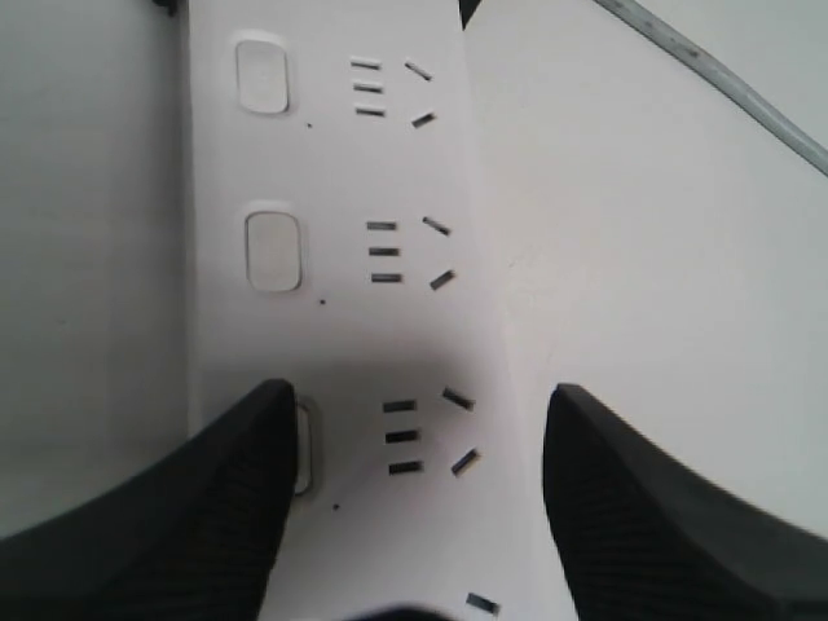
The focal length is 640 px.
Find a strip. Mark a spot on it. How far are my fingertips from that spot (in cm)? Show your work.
Where the fingertips would meet: pixel (421, 463), depth ≈ 12.0 cm
Strip: pixel (375, 324), depth ≈ 14.7 cm
Ahead = object depth − fingertip depth = 14.7 − 12.0 = 2.7 cm
Right of the fingertips ≈ -1.0 cm
Down from the fingertips ≈ -2.5 cm
Straight-line distance = √(ahead² + right² + down²) = √(2.7² + (-1.0)² + (-2.5)²) = 3.8 cm
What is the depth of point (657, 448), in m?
0.09
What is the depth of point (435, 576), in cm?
13.9
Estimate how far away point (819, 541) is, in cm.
6.8
